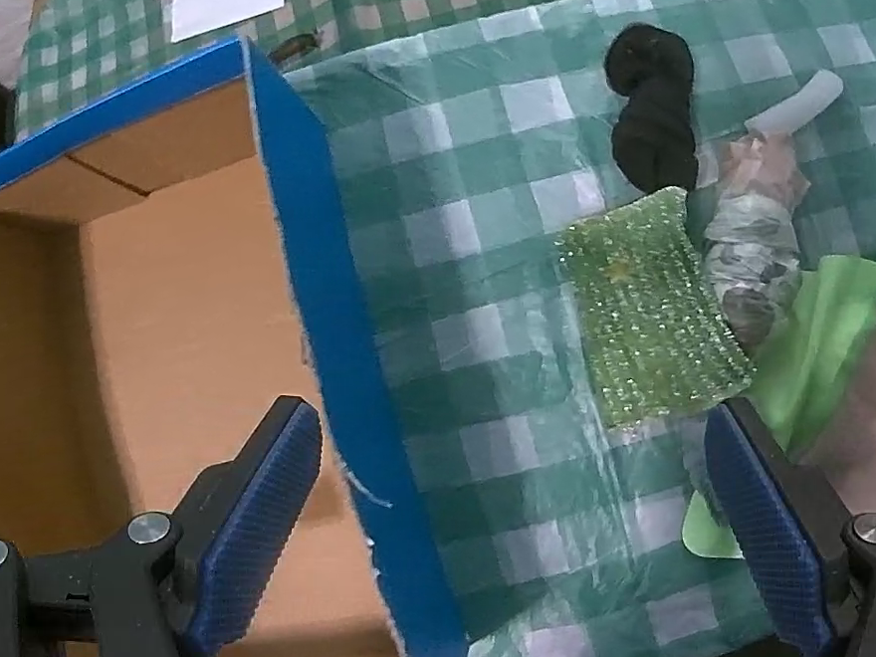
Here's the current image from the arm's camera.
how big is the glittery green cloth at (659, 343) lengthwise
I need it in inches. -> 4.1 inches
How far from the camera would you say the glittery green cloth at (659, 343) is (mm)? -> 278 millimetres
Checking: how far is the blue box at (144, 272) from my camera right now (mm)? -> 326 millimetres
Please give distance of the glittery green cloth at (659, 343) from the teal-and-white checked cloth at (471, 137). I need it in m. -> 0.150 metres
